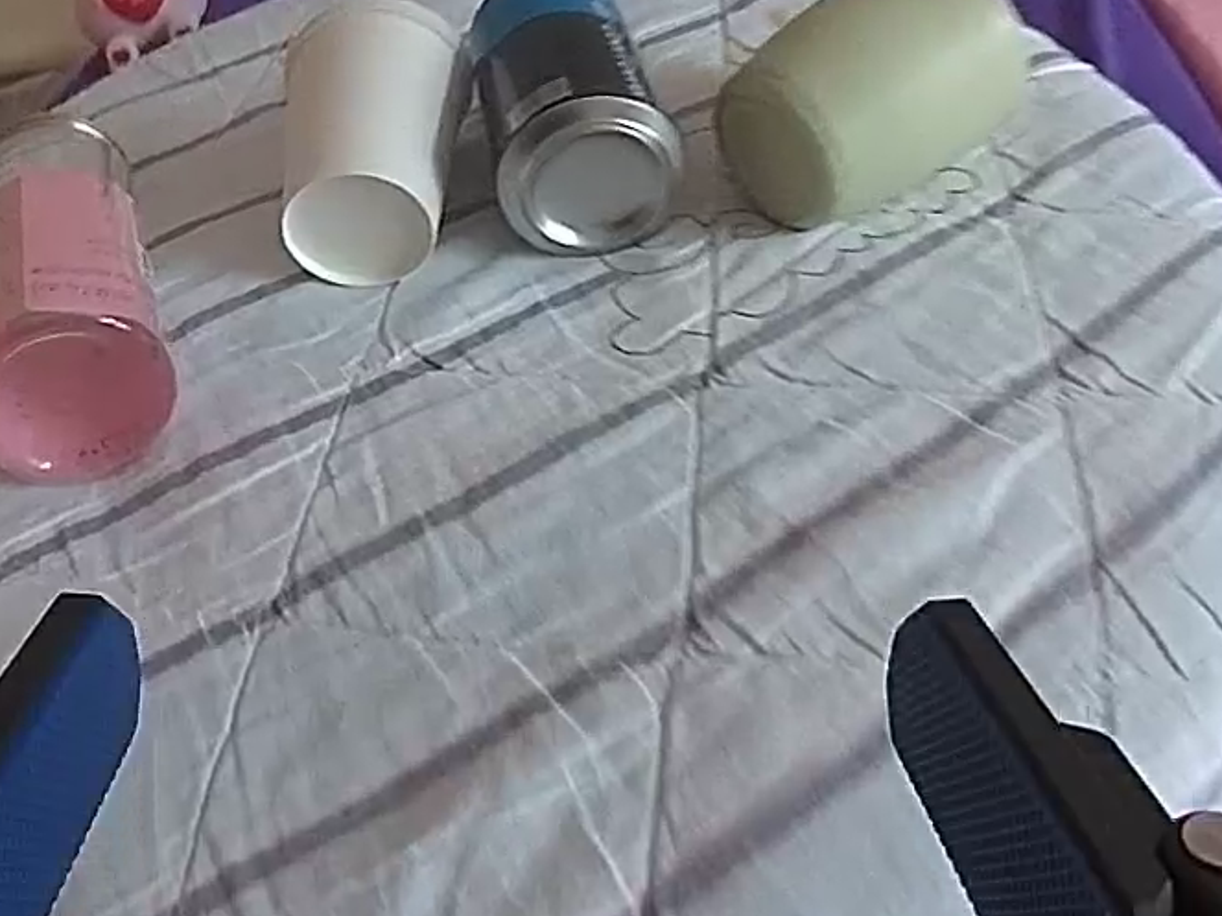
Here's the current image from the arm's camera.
- Would a hand coming straight in from the left edge of the frame pass the white paper cup's horizontal position before reaching the green mug's?
- Yes.
- Working rightmost-first in the camera view, which should be grasped before the other, the blue-black metal tumbler or the green mug?
- The green mug.
- Does nudging the white paper cup on its right side, as the camera sees it, move it farther or closer, relative to the blue-black metal tumbler?
- Farther.
